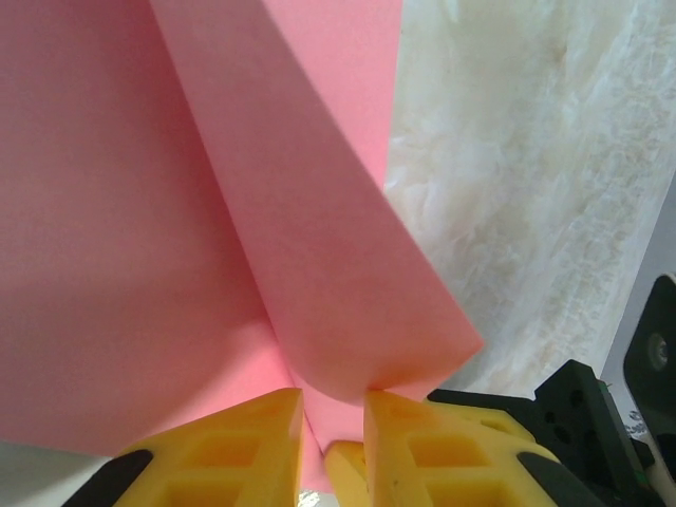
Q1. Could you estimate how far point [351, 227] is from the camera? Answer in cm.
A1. 8.5cm

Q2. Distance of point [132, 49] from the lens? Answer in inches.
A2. 2.6in

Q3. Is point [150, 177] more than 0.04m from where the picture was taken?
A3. yep

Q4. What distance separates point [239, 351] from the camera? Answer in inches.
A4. 4.0in

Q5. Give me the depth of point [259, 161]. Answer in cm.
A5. 7.9cm

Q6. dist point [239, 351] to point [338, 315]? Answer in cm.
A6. 2.7cm

